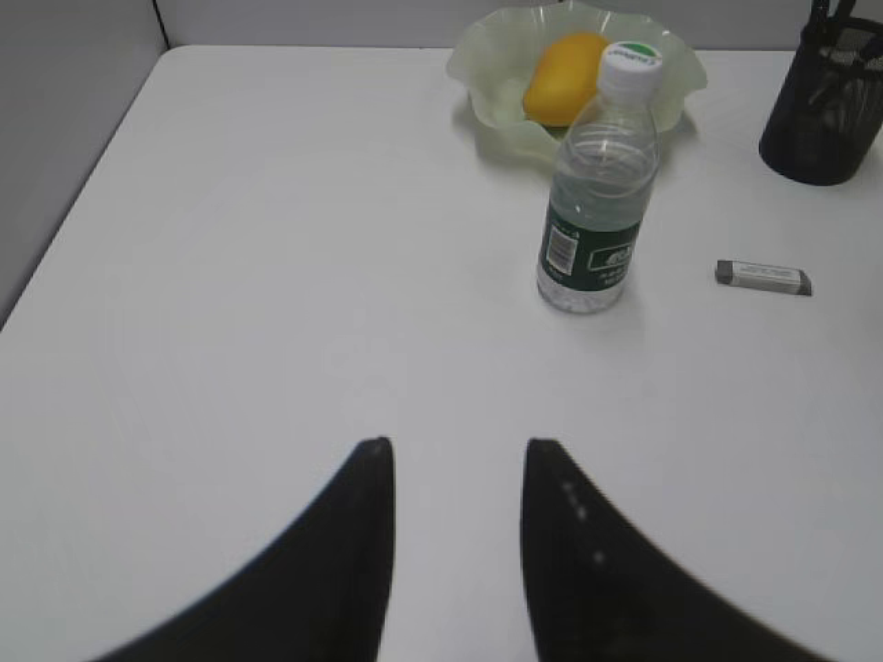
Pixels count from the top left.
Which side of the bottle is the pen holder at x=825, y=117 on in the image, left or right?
Right.
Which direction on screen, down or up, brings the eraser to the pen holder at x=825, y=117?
Up.
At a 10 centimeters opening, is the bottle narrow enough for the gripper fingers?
Yes.
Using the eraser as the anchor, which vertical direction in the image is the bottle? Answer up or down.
Up.
